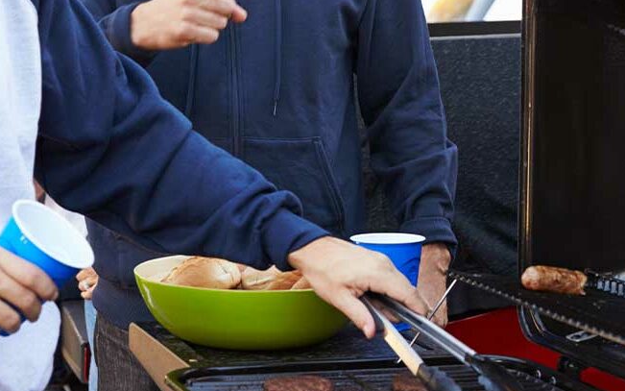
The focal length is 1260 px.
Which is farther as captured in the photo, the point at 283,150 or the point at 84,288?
the point at 84,288

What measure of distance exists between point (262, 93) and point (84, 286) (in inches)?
43.6

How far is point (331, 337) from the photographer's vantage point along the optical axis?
262cm

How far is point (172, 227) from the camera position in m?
2.38

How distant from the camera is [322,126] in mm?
3041

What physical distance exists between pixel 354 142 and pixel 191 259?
0.71 m

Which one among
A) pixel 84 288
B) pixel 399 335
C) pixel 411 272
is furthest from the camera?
pixel 84 288

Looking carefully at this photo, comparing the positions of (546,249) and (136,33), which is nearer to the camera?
(546,249)

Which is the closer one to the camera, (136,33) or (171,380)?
(171,380)

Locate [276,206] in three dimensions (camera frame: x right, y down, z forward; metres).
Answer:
(-0.07, 0.02, 2.36)

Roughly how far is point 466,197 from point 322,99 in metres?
1.21

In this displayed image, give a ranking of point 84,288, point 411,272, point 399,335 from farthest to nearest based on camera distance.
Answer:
1. point 84,288
2. point 411,272
3. point 399,335

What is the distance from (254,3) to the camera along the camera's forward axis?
9.93 feet

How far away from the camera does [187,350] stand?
8.16 ft

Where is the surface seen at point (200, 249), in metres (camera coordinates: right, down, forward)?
(-0.21, 0.10, 2.37)

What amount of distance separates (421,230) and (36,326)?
4.53 feet

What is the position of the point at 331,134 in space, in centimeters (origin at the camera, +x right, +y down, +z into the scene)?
(5, -15, 307)

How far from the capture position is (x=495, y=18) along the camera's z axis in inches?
204

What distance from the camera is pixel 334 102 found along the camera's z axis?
3084 millimetres

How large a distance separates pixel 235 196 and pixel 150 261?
466mm

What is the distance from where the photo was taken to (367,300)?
2232 millimetres

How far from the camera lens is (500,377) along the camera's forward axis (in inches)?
82.4

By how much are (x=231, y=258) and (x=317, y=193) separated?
686 mm
